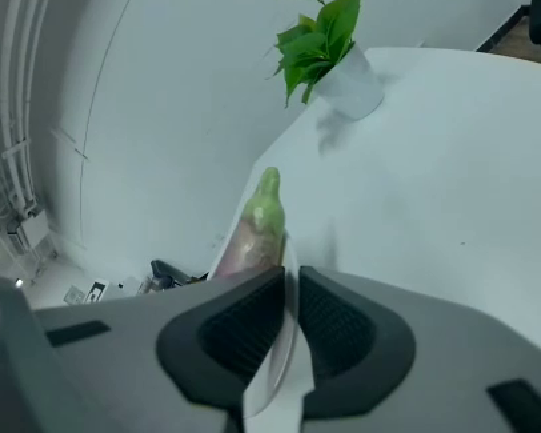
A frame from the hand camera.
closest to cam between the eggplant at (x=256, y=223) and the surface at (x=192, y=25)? eggplant at (x=256, y=223)
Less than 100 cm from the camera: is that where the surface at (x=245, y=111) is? no
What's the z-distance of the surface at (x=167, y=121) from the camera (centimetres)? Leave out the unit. 142.0
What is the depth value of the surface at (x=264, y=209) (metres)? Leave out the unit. 0.126
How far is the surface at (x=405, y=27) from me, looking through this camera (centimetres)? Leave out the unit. 68.8
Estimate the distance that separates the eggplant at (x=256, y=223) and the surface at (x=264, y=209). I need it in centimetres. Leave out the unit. 1.0
